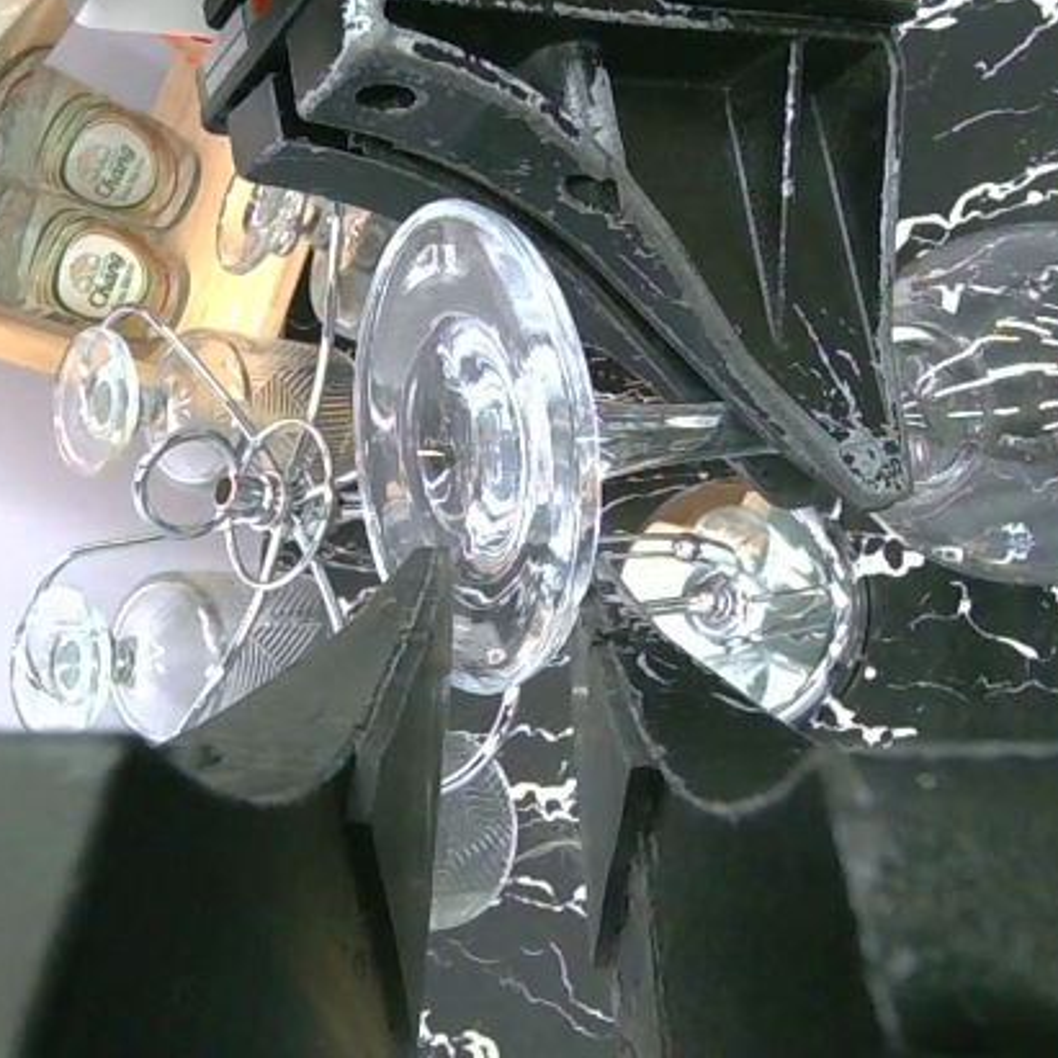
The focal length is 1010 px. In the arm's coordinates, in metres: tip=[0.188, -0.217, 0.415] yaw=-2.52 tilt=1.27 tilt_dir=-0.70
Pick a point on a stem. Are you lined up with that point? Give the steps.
Stem: pixel (642, 438)
Going straight down, the gripper lands at: (510, 579)
Gap right in the image ≈ 0.010 m
Gap up in the image ≈ 0.026 m
Image right, in the arm's axes = (cos(yaw), sin(yaw)) = (cos(-2.52), sin(-2.52)) = (-0.813, -0.582)
Image up, in the arm's axes = (-sin(yaw), cos(yaw)) = (0.582, -0.813)
Move = gap right · image right + gap up · image up = 0.010 · (-0.813, -0.582) + 0.026 · (0.582, -0.813) = (0.007, -0.027) m
Target = tip + move = (0.188, -0.217) + (0.007, -0.027) = (0.195, -0.244) m
Distance to move = √(0.007² + (-0.027)²) = 0.028 m
Lined up (within 0.02 m)? 0.028 ≥ 0.02, so no
